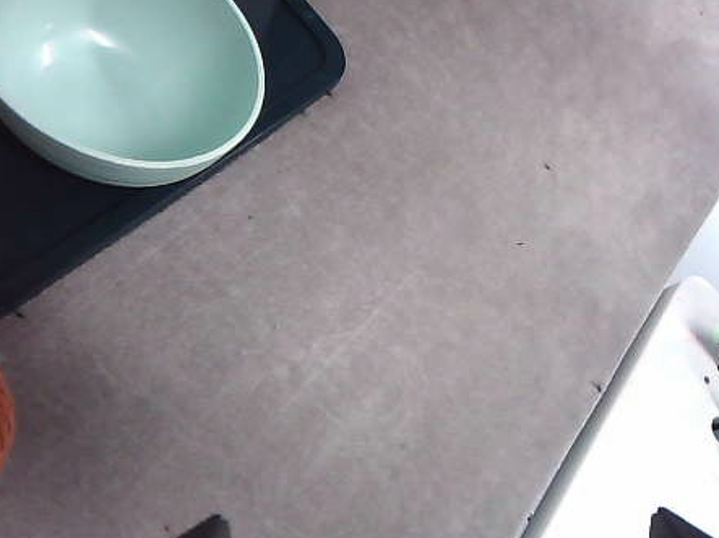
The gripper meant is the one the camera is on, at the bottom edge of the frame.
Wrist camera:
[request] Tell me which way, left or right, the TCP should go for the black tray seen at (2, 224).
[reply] Left
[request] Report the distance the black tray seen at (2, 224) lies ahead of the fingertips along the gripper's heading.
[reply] 21.2 cm
